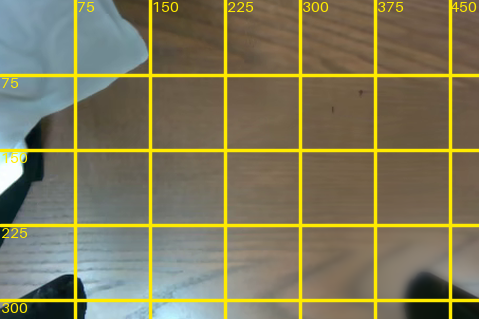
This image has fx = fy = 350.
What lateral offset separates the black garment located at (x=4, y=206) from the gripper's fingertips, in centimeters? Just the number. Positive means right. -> -14.9
